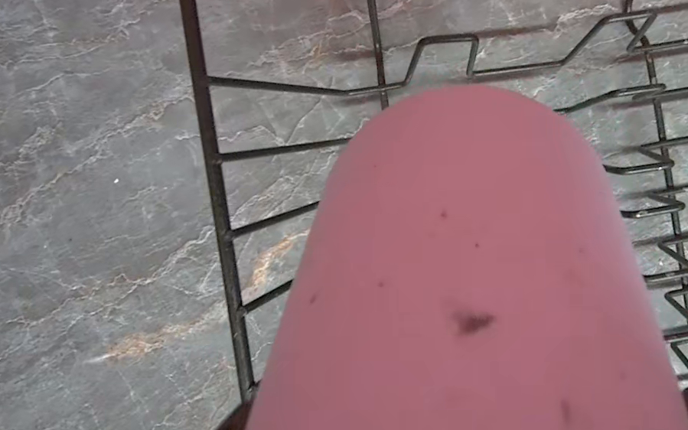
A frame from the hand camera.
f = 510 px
Query: I want to know how far the spot at (97, 25) is from the camera. Answer in inches.
Result: 12.4 in
Query: what is distance of the lilac tumbler at (470, 311) to the camera
Answer in inches.
Result: 2.8 in
Query: camera to the spot at (272, 131) distance pls
Answer in inches.
Result: 12.0 in
Query: the depth at the spot at (342, 43) (inches)?
Result: 11.6 in
Query: Report the depth value at the spot at (152, 131). Answer in inches.
Result: 12.4 in
Query: If you measured straight from the lilac tumbler at (470, 311) to the spot at (152, 131) with a ruler, what would you get (inches)?
Result: 11.0 in
Query: What's the distance to the spot at (291, 109) from the camera position (inches)?
Result: 11.9 in
Query: Distance of the spot at (272, 131) relative to the spot at (276, 243) (inches)?
Result: 2.3 in
